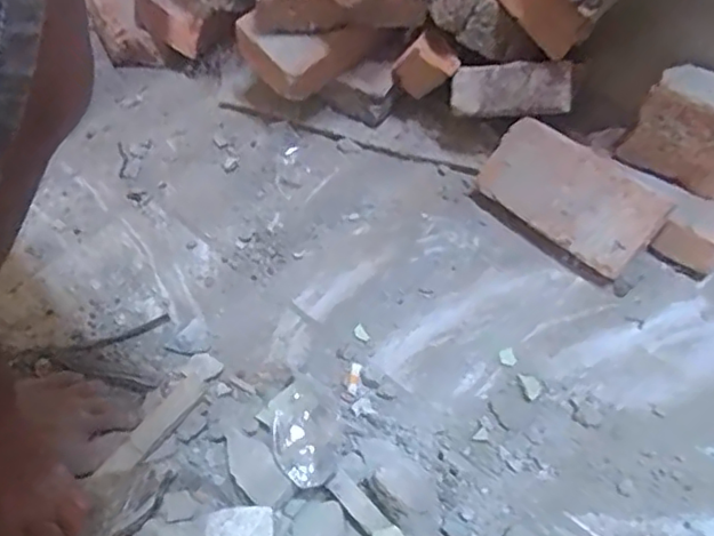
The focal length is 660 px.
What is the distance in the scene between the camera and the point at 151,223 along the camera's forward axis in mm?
684

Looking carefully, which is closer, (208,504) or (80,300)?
(208,504)

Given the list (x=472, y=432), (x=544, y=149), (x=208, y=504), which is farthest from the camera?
(x=544, y=149)

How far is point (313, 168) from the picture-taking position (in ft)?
2.47

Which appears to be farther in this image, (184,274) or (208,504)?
(184,274)

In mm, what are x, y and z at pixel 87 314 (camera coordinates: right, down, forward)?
(-260, 45, 609)

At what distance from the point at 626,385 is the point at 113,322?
480 millimetres

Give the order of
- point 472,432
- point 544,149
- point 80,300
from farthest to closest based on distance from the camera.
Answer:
point 544,149 > point 80,300 > point 472,432

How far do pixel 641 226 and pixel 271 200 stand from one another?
1.192ft

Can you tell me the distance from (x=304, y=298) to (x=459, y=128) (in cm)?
27.6

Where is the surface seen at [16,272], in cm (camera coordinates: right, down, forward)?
(-34.0, 0.5, 63.1)

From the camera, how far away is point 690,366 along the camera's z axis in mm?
626

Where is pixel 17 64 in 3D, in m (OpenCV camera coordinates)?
(-0.120, -0.071, 0.234)

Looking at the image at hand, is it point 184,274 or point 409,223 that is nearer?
point 184,274

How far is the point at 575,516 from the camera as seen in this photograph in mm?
533

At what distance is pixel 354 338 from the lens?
0.62 metres

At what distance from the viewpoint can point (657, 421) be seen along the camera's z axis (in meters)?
0.59

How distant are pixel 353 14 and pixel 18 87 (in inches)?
19.96

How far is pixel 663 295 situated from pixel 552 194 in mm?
147

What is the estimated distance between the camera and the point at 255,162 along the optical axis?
29.34 inches

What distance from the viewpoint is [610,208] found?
25.97 inches

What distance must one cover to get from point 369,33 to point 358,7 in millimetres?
28

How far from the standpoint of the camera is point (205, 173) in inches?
29.01
